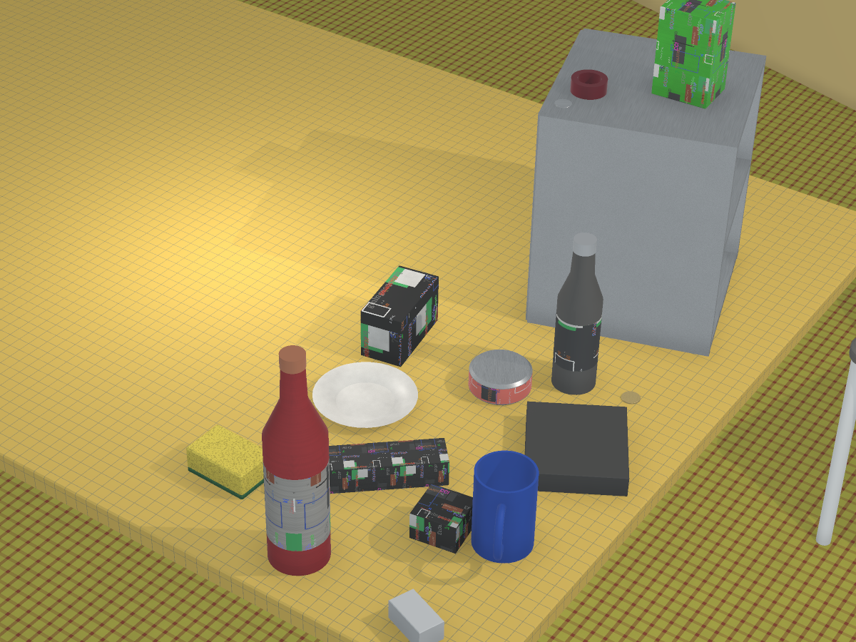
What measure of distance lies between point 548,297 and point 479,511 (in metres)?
0.477

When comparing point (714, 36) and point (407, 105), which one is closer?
point (714, 36)

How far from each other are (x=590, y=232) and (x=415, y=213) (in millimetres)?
418

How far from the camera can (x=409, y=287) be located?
2.464m

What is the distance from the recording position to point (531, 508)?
2105mm

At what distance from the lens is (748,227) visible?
8.990ft

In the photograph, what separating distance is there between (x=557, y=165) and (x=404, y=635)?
68.4 centimetres

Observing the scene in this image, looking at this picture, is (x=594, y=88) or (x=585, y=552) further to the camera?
(x=594, y=88)

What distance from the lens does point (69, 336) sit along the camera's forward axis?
8.160ft

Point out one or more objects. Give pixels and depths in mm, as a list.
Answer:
- box (388,465): 2217 mm

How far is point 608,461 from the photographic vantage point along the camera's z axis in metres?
2.245

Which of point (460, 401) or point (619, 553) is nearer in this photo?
point (460, 401)

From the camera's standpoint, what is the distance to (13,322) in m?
2.510

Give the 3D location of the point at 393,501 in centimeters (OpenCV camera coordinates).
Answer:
(-4.3, 22.4, 222.2)

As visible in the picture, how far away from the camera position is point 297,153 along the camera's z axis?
114.04 inches

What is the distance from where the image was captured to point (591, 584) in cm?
329.9

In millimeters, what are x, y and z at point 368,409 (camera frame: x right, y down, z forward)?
(-79, 116, 2363)

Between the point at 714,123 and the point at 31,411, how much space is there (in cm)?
97.1
